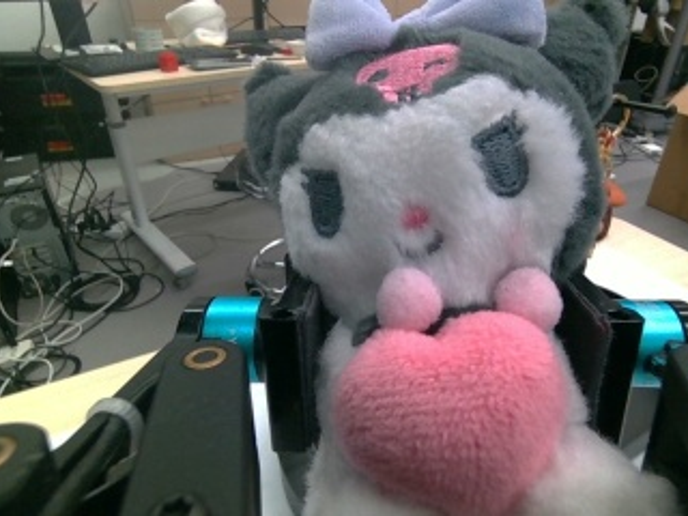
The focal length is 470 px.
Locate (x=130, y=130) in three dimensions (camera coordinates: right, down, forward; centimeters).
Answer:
(-69.5, -41.9, 159.0)

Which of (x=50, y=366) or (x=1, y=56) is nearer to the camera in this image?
(x=50, y=366)

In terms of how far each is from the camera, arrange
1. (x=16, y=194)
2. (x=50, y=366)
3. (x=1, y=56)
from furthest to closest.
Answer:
(x=1, y=56) > (x=16, y=194) > (x=50, y=366)

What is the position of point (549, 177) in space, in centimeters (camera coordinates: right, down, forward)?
(3.4, -1.3, 7.5)

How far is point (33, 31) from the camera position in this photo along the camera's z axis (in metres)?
2.358

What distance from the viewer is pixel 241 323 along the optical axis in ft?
0.276

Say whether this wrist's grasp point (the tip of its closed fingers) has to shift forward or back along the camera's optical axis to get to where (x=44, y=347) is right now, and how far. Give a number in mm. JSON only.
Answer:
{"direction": "forward", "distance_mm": 1169}

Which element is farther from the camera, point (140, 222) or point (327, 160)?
point (140, 222)

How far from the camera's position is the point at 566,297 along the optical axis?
8.2cm

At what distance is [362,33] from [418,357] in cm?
6.4

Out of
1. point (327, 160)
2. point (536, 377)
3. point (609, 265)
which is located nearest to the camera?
point (536, 377)

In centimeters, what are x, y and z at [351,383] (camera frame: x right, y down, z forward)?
(0.1, 1.7, 6.3)

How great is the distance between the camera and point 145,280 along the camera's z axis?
1.555 m

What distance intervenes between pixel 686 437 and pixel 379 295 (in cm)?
4.6

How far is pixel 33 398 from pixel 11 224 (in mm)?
1240

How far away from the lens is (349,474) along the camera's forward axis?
0.065m

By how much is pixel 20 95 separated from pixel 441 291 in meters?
2.707

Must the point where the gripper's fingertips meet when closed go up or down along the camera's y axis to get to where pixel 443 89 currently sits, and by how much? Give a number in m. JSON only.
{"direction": "up", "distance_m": 0.035}

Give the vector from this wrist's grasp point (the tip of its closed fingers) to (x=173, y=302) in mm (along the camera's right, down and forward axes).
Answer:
(-531, 126, 1348)

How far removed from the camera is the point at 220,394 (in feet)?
0.212

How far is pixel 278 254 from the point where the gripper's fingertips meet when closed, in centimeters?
150.2

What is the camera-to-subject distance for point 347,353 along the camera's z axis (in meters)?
0.082

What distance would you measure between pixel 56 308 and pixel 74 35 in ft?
2.575

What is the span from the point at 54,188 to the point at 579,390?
244.9 centimetres

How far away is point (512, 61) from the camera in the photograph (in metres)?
0.077

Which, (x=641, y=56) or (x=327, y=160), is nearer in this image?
(x=327, y=160)

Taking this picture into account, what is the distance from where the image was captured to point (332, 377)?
0.267 ft
